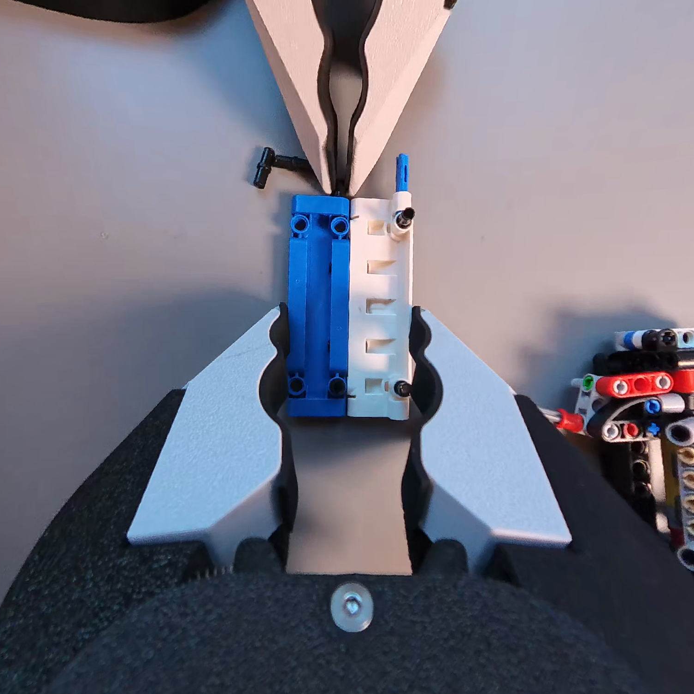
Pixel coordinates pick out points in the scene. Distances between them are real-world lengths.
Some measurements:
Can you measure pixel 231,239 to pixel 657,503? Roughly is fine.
about 20 cm
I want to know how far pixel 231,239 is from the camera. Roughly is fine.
about 16 cm
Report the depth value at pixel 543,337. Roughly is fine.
about 16 cm
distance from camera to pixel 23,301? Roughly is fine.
about 15 cm
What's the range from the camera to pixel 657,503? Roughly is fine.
about 14 cm
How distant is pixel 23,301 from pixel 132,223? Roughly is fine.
about 5 cm
